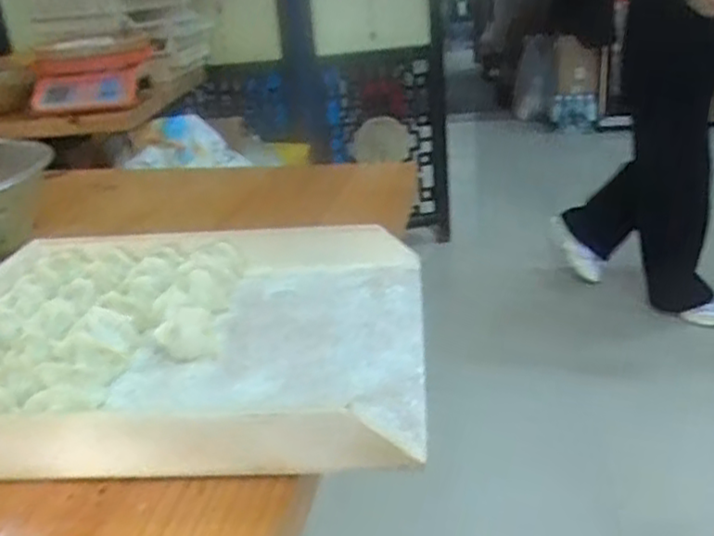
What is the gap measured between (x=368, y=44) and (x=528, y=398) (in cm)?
128.5

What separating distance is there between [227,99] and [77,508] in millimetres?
2162

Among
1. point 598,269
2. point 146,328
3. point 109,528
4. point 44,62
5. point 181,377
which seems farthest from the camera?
point 598,269

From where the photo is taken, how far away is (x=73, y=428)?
1.288 feet

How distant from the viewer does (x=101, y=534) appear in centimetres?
36.5

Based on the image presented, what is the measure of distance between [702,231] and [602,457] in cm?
80.4

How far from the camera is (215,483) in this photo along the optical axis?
1.286 ft

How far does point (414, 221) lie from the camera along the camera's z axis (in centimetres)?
244.7

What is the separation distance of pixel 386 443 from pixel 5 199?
446mm

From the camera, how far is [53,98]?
1.62 meters

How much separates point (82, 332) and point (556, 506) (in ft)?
4.92

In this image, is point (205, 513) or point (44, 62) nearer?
point (205, 513)

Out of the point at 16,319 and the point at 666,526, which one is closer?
the point at 16,319

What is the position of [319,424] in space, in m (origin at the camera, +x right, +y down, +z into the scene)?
(-0.020, 0.083, 0.376)

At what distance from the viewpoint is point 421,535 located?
1671 mm

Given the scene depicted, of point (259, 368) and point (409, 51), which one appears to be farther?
point (409, 51)

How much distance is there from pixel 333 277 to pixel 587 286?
1638 mm

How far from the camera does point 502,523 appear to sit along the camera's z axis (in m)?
1.70

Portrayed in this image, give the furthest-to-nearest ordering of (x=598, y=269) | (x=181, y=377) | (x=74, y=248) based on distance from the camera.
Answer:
(x=598, y=269) → (x=74, y=248) → (x=181, y=377)

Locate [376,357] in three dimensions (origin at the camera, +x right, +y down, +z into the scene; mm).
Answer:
(13, 63, 497)

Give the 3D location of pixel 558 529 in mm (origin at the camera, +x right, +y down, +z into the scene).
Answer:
(488, 634, 1722)

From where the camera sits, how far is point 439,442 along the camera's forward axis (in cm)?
164.1

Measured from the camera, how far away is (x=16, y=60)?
168.3 centimetres
